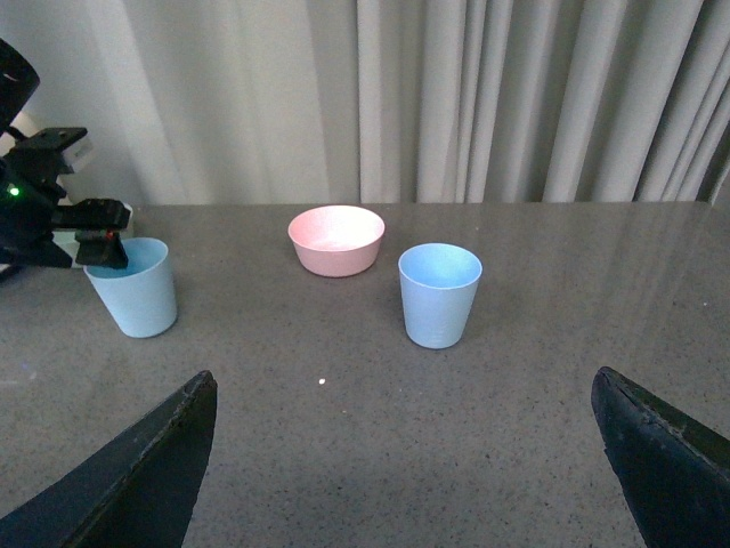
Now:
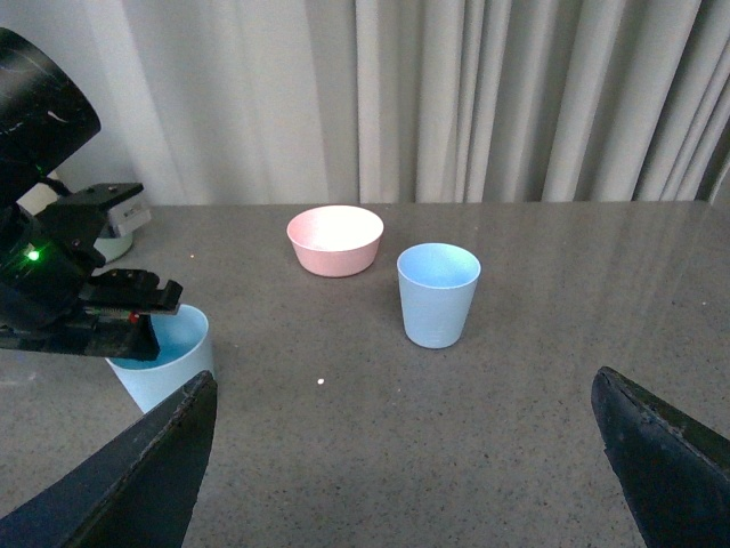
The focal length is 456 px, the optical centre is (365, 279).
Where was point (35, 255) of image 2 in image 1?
moved
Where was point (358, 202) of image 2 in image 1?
[359, 202]
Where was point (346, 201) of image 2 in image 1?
[347, 201]
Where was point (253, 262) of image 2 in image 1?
[254, 261]
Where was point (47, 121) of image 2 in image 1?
moved
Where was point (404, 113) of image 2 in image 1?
[405, 113]
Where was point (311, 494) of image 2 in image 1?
[313, 494]
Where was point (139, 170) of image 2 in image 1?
[141, 170]
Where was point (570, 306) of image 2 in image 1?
[571, 306]
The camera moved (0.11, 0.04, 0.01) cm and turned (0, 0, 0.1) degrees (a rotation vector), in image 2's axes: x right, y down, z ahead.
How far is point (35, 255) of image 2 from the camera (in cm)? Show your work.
In image 1: it moved, so can't triangulate
Estimated depth ≈ 24.4 cm
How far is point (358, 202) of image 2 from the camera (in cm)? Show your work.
In image 1: (359, 202)
Lens distortion: small
With the camera's turn undone = (359, 202) rotated by (0, 0, -0.1) degrees = (359, 202)
Shift in x = 359 - 358 = 1 px, too small to triangulate
Estimated depth ≈ 74.7 cm
